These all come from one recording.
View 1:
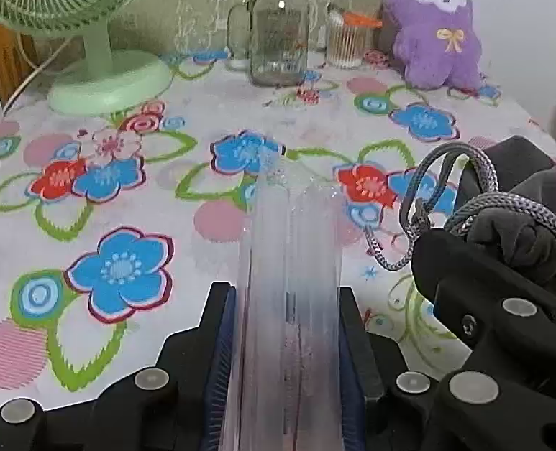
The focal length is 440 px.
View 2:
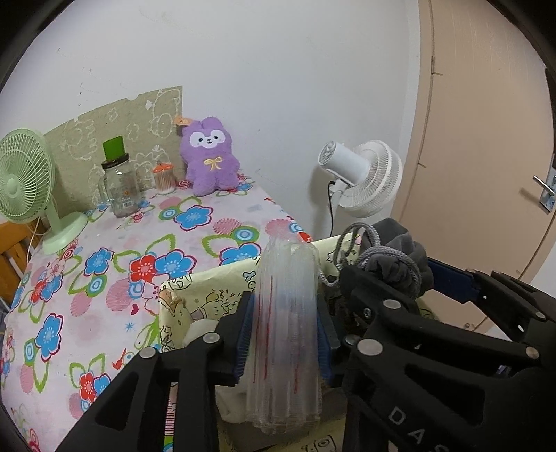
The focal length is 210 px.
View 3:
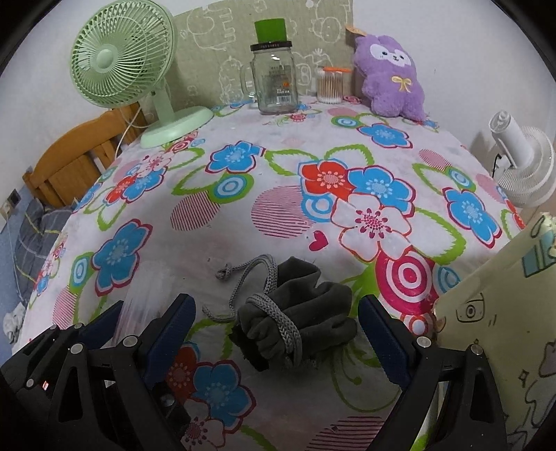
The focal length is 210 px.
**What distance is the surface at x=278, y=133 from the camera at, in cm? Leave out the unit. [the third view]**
28.2

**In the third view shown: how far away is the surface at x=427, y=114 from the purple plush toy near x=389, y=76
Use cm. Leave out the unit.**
15.1

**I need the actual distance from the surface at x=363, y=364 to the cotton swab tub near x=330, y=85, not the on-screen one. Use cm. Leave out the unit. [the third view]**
44.8

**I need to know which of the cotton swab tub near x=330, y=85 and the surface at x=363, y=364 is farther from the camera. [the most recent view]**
cotton swab tub near x=330, y=85

